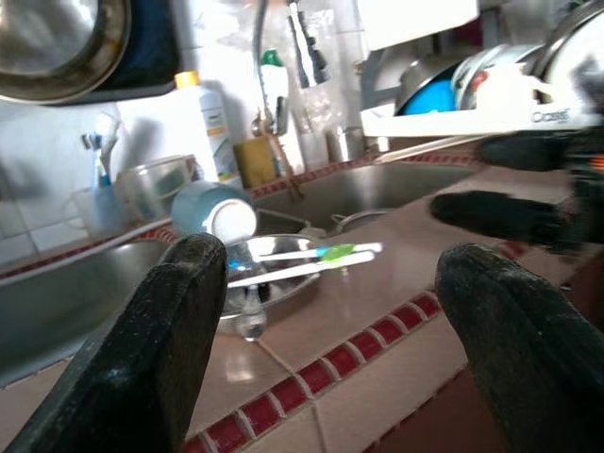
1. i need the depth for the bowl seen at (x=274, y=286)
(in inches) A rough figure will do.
The bowl seen at (x=274, y=286) sits about 12 in away.
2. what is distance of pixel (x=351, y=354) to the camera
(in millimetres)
Around 235 mm.
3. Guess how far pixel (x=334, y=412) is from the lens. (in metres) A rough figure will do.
About 0.23 m from the camera.
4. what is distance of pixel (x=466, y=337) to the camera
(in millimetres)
87 mm from the camera.
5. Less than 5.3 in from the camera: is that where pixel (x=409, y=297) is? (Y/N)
N
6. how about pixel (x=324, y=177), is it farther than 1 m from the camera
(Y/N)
N
